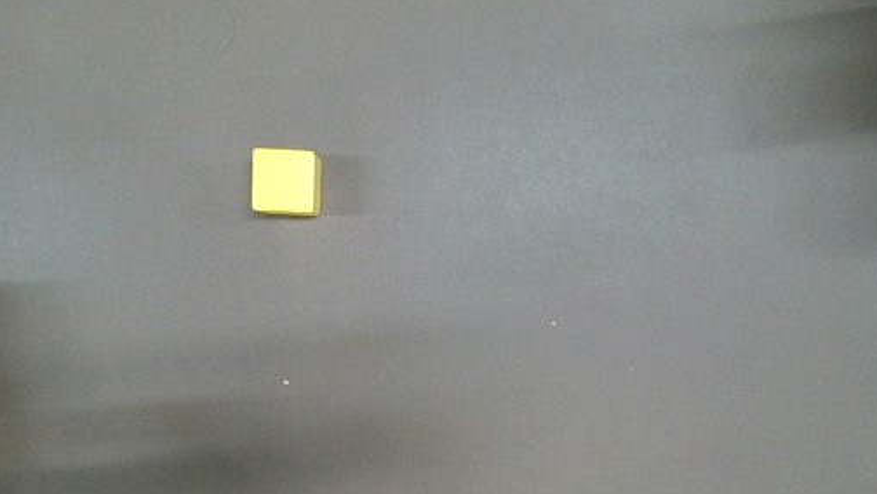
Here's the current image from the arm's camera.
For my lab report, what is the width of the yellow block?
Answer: about 2.1 in
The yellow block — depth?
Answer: about 21.2 in
